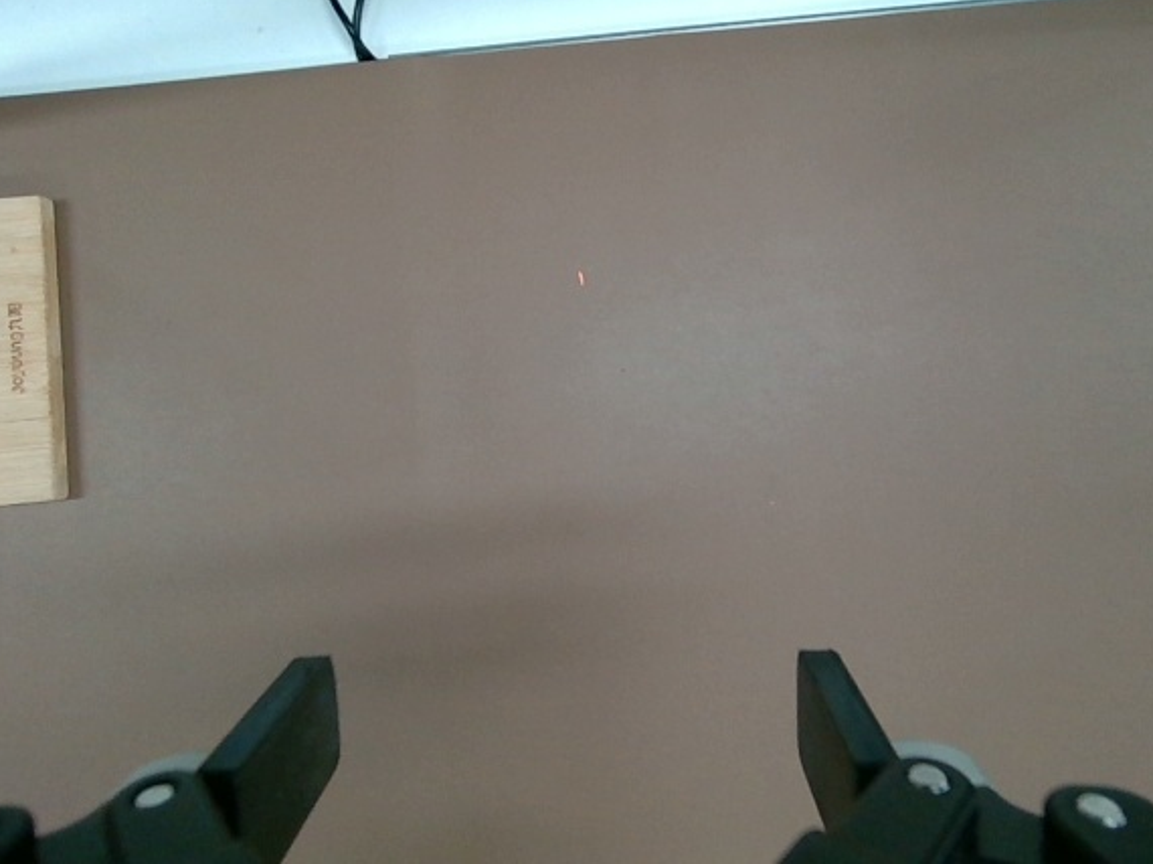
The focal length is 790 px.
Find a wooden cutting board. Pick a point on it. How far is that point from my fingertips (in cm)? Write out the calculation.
Where the fingertips would meet: pixel (568, 666), depth ≈ 16.4 cm
Wooden cutting board: pixel (15, 336), depth ≈ 59.6 cm
Forward = object depth − fingertip depth = 59.6 − 16.4 = 43.2 cm
Right of the fingertips ≈ -45.4 cm
Down from the fingertips ≈ -9.4 cm
Distance = √(forward² + right² + down²) = √(43.2² + (-45.4)² + (-9.4)²) = 63.4 cm
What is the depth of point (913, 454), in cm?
61.4
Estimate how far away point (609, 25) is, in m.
0.633
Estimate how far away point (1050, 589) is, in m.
0.608
